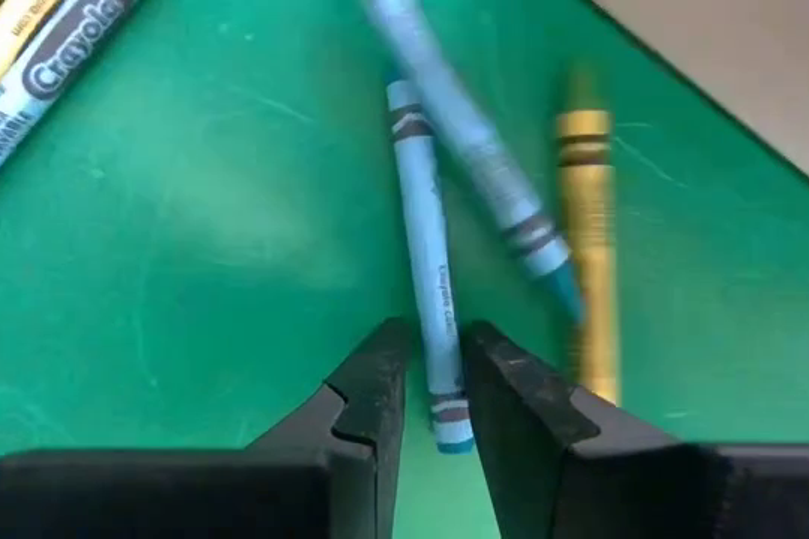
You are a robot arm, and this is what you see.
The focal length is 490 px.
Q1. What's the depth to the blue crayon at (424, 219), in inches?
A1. 4.0

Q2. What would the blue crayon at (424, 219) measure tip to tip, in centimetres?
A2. 8.0

